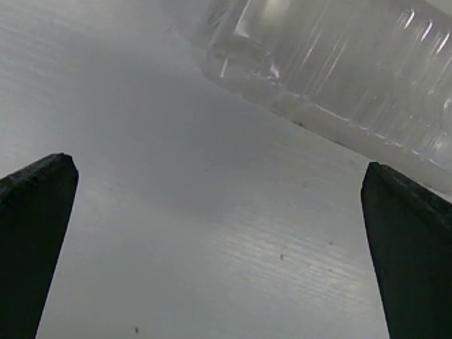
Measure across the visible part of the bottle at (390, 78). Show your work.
Real size ≈ 9.8 cm
Opposite edges: (350, 147), (433, 8)
Size in the image = √((433 − 350)² + (147 − 8)²) = 162 px
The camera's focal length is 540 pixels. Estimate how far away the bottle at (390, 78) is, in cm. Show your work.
Depth = focal length × real size / size in the image = 540 × 9.8 / 162 = 32.7 cm
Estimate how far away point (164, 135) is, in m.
0.314
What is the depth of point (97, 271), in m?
0.330
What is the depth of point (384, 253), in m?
0.127
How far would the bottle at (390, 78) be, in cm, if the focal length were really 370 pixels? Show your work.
Depth = focal length × real size / size in the image = 370 × 9.8 / 162 = 22.4 cm
